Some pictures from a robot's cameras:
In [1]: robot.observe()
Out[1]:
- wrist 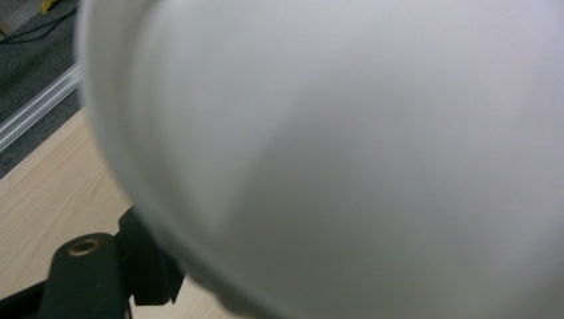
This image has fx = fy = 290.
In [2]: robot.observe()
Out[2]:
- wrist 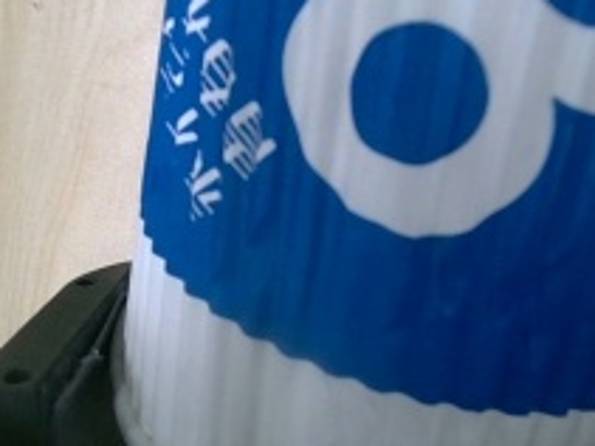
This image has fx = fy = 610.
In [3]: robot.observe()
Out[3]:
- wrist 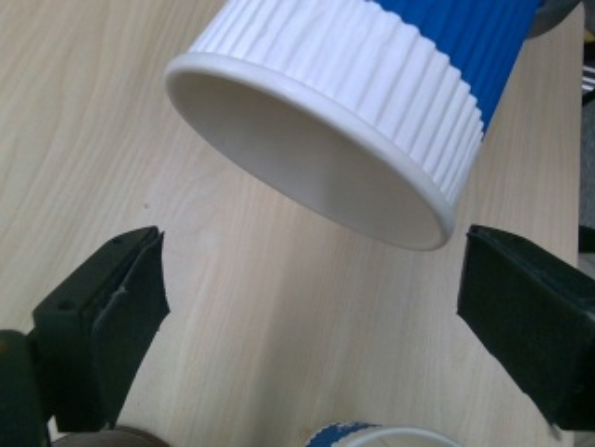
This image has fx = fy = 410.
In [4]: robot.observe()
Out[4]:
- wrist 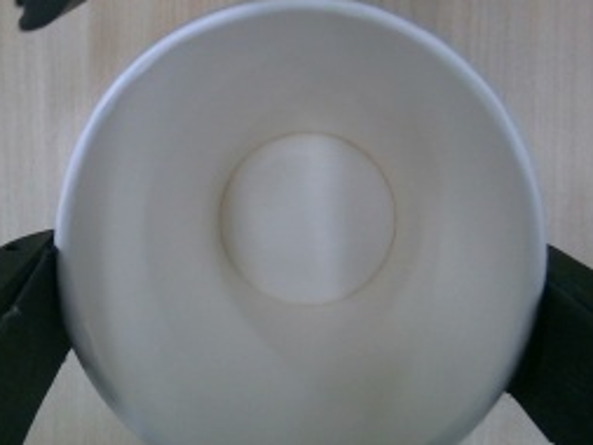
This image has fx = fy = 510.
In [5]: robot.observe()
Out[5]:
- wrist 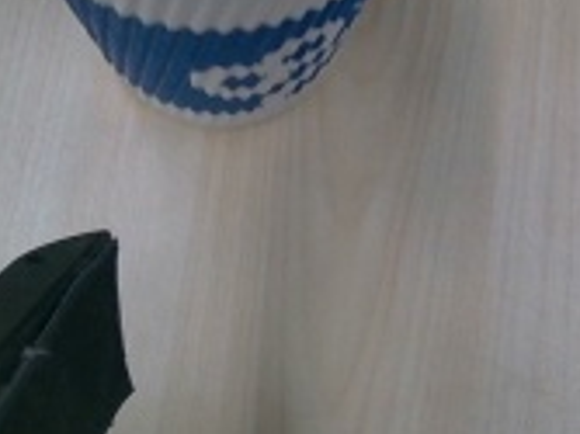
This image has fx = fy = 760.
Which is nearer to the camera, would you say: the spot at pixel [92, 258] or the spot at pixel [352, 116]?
The spot at pixel [92, 258] is nearer.
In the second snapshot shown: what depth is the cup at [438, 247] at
Approximately 5.0cm.
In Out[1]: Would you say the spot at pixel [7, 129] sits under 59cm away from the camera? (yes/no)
No
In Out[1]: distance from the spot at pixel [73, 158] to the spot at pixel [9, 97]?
Around 112.8cm, point to point.
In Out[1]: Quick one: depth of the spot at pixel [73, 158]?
Close to 40.3cm.
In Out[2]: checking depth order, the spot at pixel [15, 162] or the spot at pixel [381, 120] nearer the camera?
I'd say the spot at pixel [381, 120].
